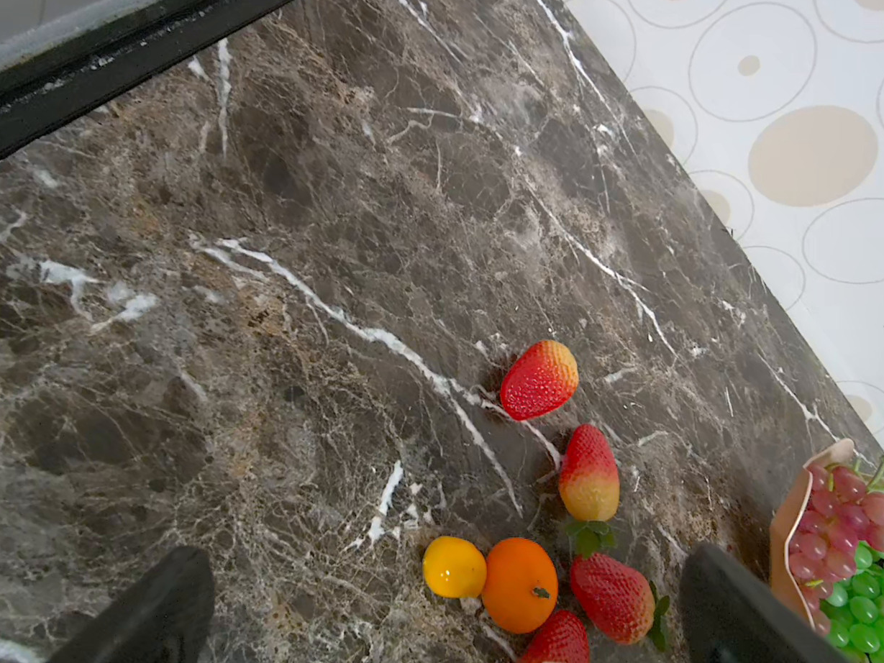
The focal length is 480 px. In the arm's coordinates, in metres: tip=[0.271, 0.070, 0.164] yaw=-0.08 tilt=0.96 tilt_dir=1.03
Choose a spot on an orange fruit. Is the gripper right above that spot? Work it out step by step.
Orange fruit: pixel (519, 586)
Spot straight below the gripper: (251, 533)
Error right in the picture: about 0.132 m
Error up in the picture: about -0.029 m
Picture right, in the arm's axes = (cos(yaw), sin(yaw)) = (cos(-0.08), sin(-0.08)) = (0.997, -0.080)
Picture up, in the arm's axes = (-sin(yaw), cos(yaw)) = (0.080, 0.997)
Move = error right * picture right + error up * picture up = 0.132 * (0.997, -0.080) + (-0.029) * (0.080, 0.997) = (0.129, -0.039) m
Target = tip + move = (0.271, 0.070) + (0.129, -0.039) = (0.400, 0.031) m
Distance to move = sqrt(0.129^2 + (-0.039)^2) = 0.135 m
Lined up (within 0.02 m)? 0.135 >= 0.02, so no
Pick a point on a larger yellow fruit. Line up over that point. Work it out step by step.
Larger yellow fruit: pixel (452, 562)
Spot straight below the gripper: (251, 533)
Error right in the picture: about 0.094 m
Error up in the picture: about -0.016 m
Picture right, in the arm's axes = (cos(yaw), sin(yaw)) = (cos(-0.08), sin(-0.08)) = (0.997, -0.080)
Picture up, in the arm's axes = (-sin(yaw), cos(yaw)) = (0.080, 0.997)
Move = error right * picture right + error up * picture up = 0.094 * (0.997, -0.080) + (-0.016) * (0.080, 0.997) = (0.092, -0.023) m
Target = tip + move = (0.271, 0.070) + (0.092, -0.023) = (0.363, 0.047) m
Distance to move = sqrt(0.092^2 + (-0.023)^2) = 0.095 m
Lined up to begin with (within 0.02 m)? 0.095 >= 0.02, so no
